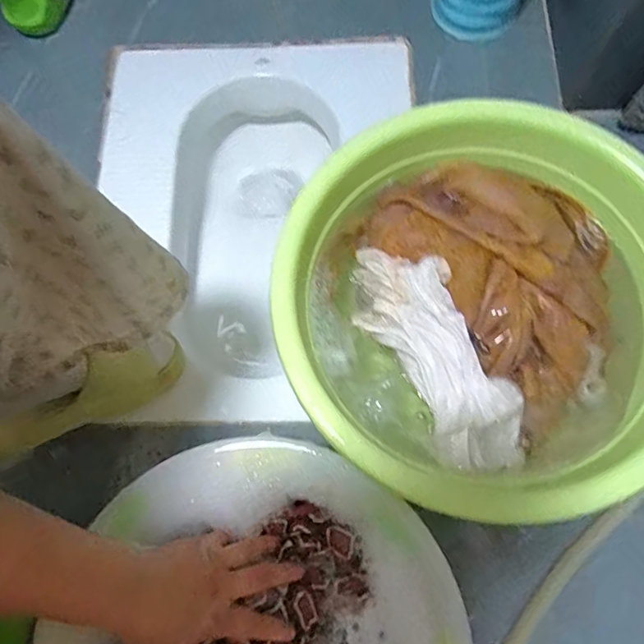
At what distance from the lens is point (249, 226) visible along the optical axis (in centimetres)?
81.1

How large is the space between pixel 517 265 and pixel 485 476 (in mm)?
202

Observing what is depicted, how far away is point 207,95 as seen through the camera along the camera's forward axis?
29.51 inches

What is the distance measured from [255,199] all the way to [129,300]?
0.506 m

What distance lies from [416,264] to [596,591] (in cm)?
39.1

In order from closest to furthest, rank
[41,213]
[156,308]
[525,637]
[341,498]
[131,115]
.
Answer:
[41,213]
[156,308]
[341,498]
[525,637]
[131,115]

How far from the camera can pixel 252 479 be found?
0.487m

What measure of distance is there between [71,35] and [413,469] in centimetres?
80.6

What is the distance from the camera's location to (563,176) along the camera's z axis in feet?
1.715

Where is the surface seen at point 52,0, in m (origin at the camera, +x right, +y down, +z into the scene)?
(-0.389, -0.463, 0.746)

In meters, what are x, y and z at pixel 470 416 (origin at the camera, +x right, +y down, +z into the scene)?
(0.138, 0.087, 0.482)

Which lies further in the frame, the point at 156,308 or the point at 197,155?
the point at 197,155

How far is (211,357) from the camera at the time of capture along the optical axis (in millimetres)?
747

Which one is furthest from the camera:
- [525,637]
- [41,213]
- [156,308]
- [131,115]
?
[131,115]

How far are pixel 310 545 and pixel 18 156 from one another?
38.3 centimetres

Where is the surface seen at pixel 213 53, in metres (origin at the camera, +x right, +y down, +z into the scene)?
(-0.160, -0.395, 0.763)

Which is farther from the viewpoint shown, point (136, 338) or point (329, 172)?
point (329, 172)

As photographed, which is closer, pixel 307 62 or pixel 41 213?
pixel 41 213

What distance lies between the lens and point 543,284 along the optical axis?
507mm

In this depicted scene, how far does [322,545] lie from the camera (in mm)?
471

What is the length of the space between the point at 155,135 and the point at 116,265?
44.5 cm

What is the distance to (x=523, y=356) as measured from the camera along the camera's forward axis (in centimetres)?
51.4

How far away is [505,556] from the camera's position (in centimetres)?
57.1
